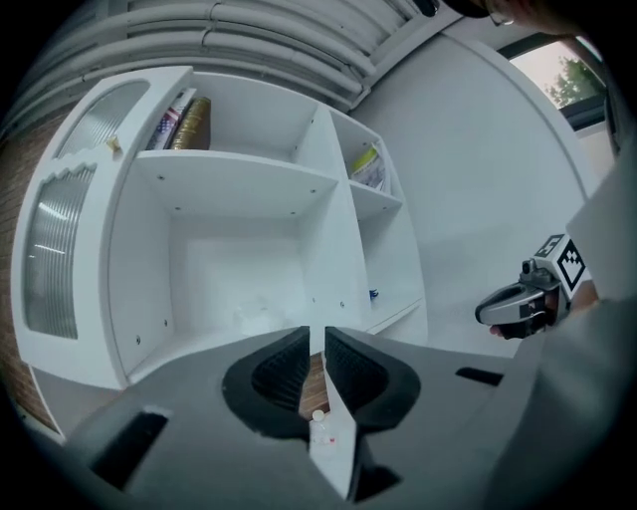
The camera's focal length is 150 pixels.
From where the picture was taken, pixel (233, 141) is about 16.6 in away.
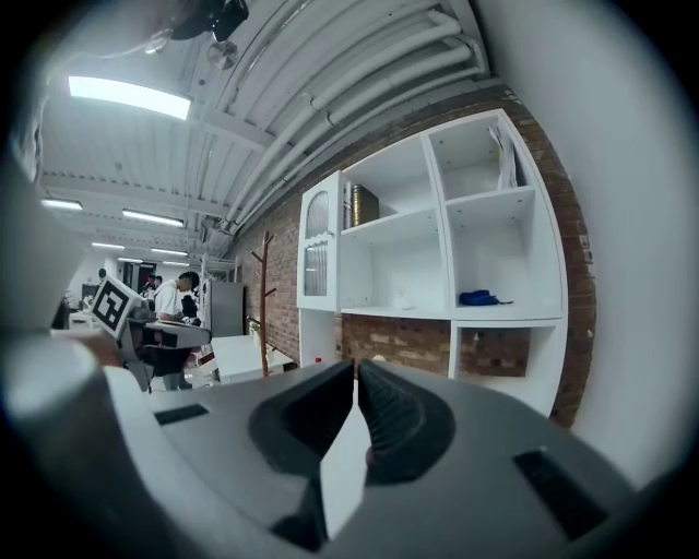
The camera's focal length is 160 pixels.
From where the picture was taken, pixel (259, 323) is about 35.8 in away.
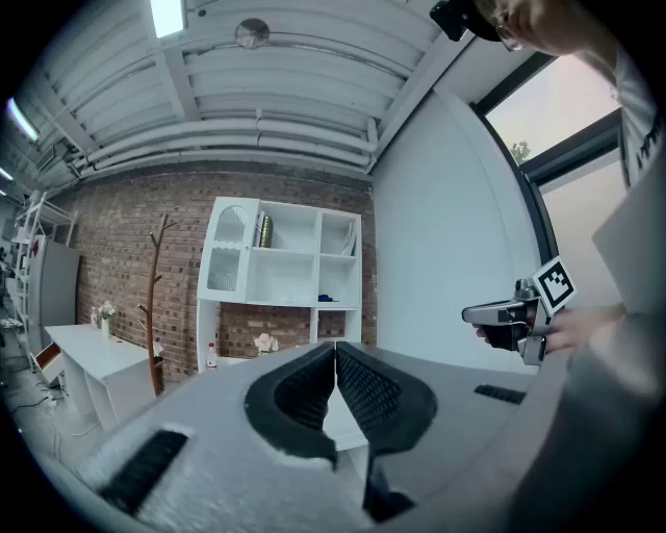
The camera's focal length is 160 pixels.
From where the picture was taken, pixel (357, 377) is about 3.1 in away.
